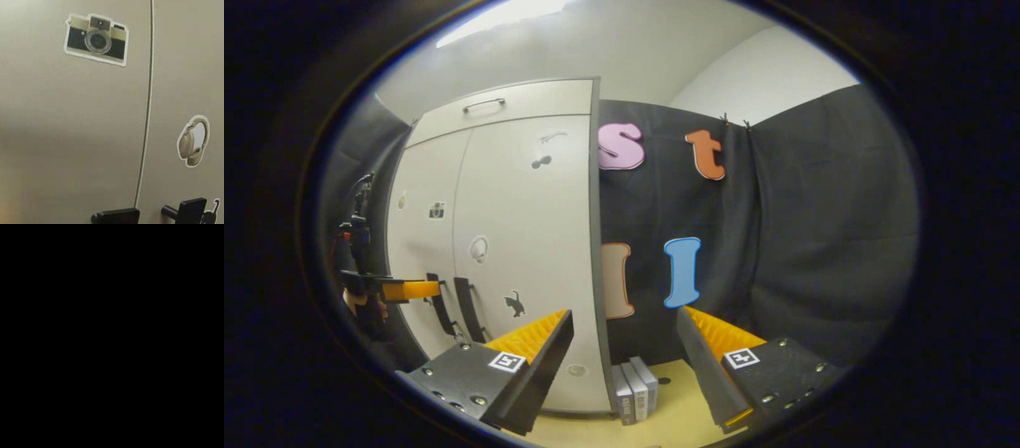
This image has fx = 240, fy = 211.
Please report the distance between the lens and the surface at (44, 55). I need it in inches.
5.6
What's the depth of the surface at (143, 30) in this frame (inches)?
7.0
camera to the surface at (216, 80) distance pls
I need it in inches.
8.7
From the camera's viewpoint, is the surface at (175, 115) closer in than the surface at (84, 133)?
No
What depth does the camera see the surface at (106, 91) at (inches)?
6.4
